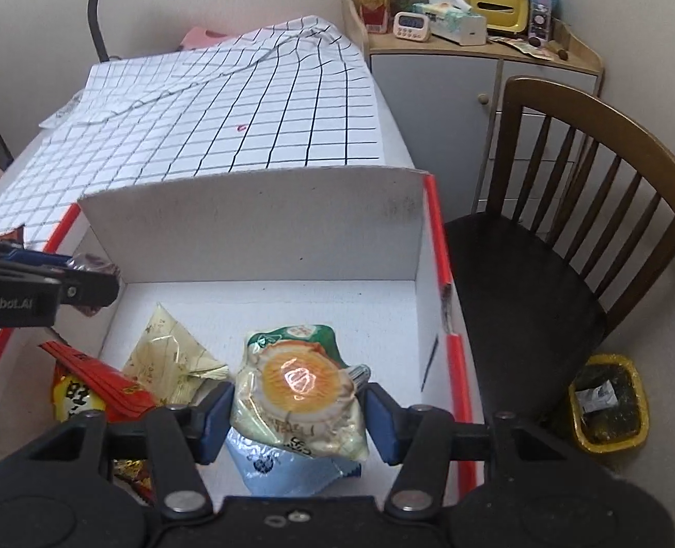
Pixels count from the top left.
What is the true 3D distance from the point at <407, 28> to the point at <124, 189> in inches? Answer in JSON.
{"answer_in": 28.3}
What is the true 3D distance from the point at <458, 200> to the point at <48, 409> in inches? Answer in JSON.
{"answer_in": 39.4}
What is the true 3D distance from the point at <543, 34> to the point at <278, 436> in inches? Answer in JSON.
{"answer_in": 42.9}
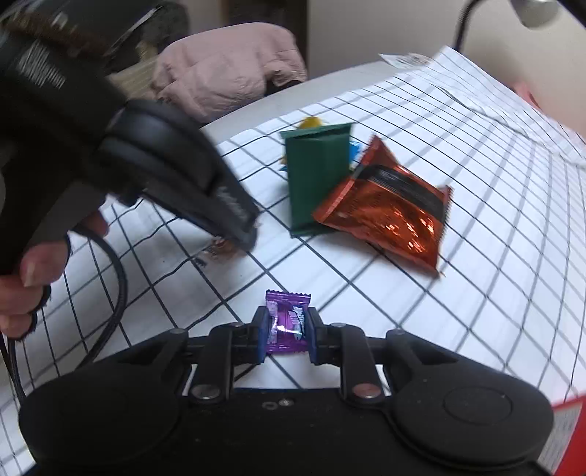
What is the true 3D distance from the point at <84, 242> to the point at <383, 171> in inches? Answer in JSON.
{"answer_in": 11.1}
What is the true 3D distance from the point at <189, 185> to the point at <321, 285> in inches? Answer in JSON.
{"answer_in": 5.3}
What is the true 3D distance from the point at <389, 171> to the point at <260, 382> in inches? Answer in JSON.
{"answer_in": 6.7}
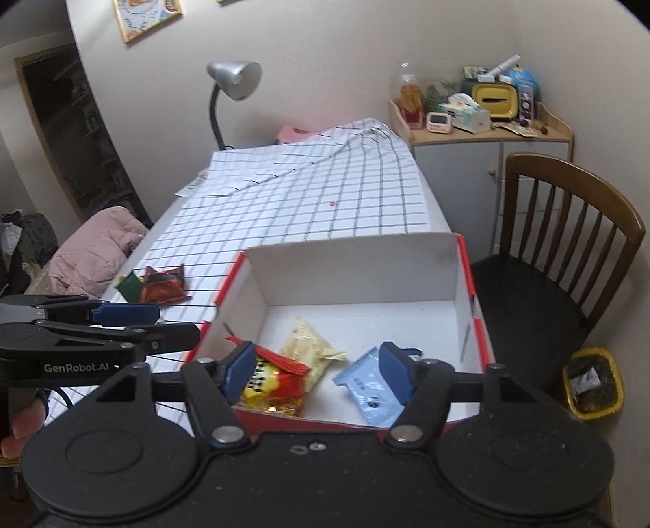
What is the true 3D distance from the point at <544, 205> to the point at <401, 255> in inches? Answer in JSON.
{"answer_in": 28.1}
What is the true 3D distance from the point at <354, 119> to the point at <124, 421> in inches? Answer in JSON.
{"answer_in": 47.5}
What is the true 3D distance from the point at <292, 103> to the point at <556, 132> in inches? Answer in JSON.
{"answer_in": 38.9}
